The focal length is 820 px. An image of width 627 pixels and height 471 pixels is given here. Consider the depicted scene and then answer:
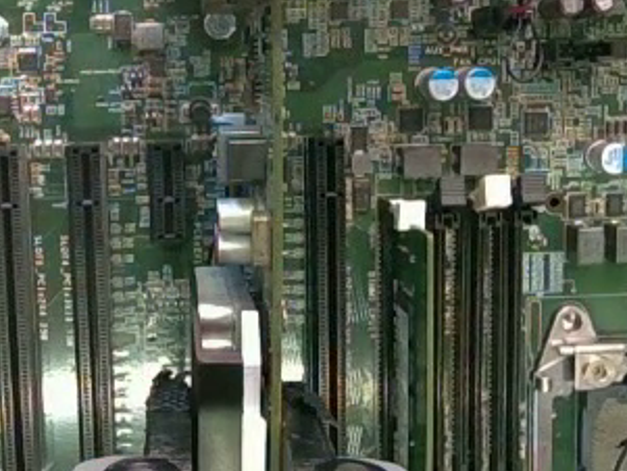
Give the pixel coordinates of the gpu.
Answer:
[232,357]

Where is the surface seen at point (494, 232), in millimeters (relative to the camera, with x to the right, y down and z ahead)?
(47, -1, 228)

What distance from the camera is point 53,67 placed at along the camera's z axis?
7.99 inches

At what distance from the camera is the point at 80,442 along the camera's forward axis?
0.220m

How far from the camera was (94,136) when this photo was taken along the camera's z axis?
0.208 metres

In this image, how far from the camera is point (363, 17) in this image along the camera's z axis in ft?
0.705

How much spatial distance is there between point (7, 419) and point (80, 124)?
82 mm

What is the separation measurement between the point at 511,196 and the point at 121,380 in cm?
11.2

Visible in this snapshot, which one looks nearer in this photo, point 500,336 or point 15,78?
point 15,78

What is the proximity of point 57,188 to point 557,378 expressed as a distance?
0.477ft

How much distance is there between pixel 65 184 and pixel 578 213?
13.8 centimetres

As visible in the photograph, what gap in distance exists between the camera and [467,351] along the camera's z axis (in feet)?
0.770

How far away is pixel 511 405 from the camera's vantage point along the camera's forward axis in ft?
0.786

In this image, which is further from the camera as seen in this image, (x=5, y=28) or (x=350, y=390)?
(x=350, y=390)

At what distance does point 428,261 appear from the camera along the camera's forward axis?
216 millimetres

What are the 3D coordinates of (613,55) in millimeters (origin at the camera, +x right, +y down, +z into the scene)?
(79, -48, 227)

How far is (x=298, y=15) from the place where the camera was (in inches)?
8.36
